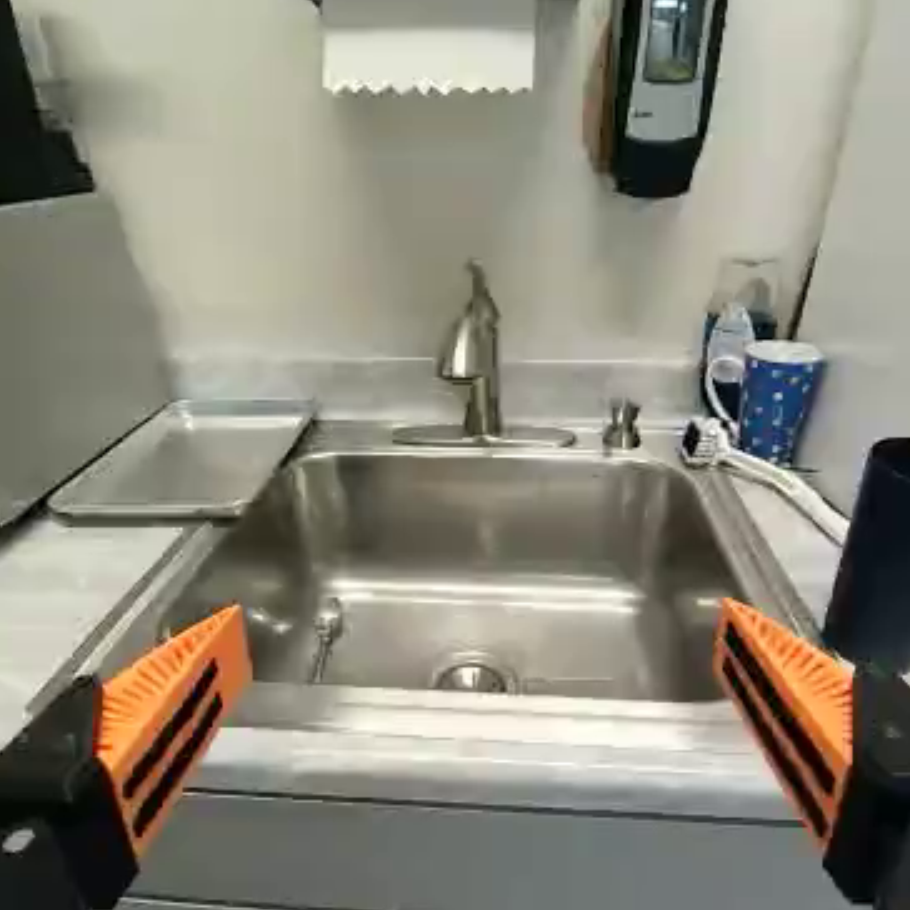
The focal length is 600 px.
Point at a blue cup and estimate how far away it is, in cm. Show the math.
Pixel: (783, 376)
Endpoints: (744, 399), (811, 405)
Apparent span = √((811 - 744)² + (405 - 399)²) = 67 px
Actual span ≈ 7.7 cm
Depth = focal length × actual span / apparent span = 600 × 7.7 / 67 = 69.0 cm
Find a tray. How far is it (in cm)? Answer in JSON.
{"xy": [206, 456], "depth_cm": 80.0}
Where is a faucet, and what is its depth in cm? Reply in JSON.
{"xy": [471, 356], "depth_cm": 58.6}
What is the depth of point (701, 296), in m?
0.836
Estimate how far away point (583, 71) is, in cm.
71.5
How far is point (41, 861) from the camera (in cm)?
9.9
